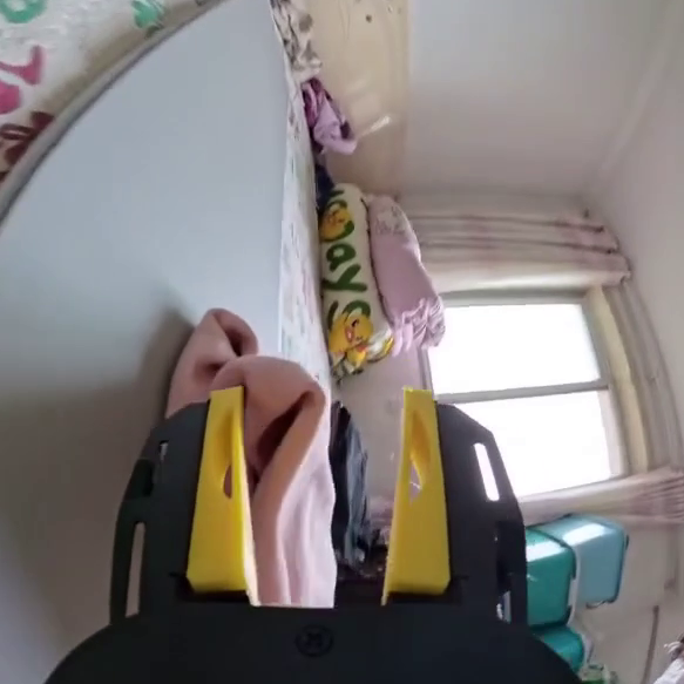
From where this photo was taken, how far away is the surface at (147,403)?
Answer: Approximately 0.16 m
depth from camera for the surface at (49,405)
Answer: Approximately 0.09 m
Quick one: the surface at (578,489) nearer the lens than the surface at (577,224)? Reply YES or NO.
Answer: YES
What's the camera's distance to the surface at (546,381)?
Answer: Approximately 1.74 m
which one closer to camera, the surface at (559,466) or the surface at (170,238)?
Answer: The surface at (170,238)
